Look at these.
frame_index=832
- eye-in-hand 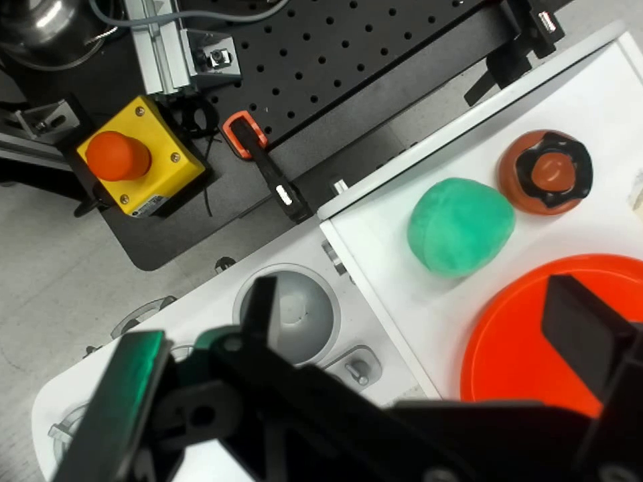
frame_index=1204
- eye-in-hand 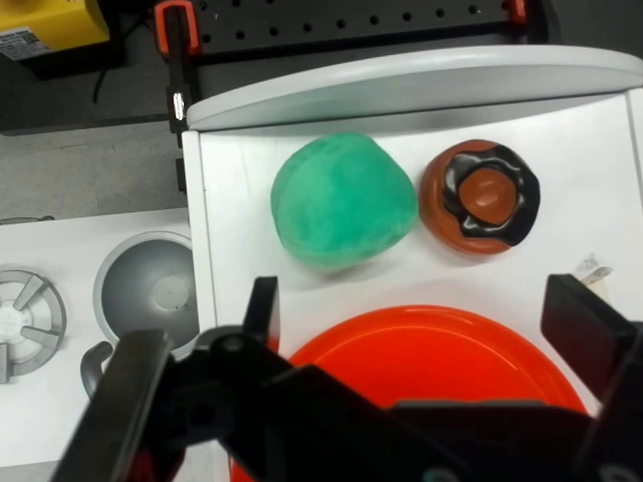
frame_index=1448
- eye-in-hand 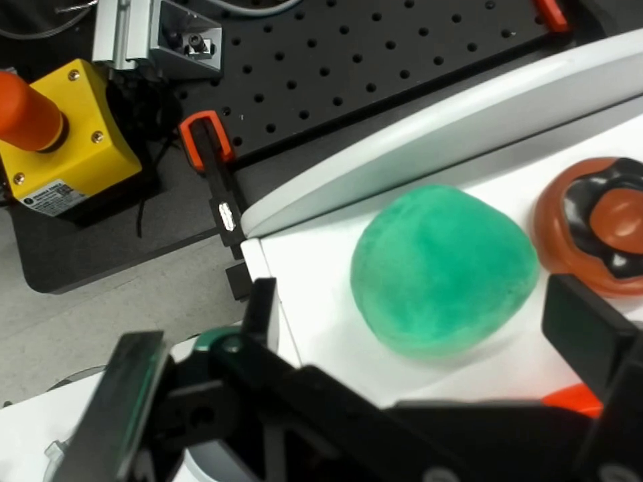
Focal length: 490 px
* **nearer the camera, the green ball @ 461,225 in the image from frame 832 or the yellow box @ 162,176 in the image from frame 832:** the green ball
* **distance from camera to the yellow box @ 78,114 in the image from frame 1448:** 31 cm
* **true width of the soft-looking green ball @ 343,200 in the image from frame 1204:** 6 cm
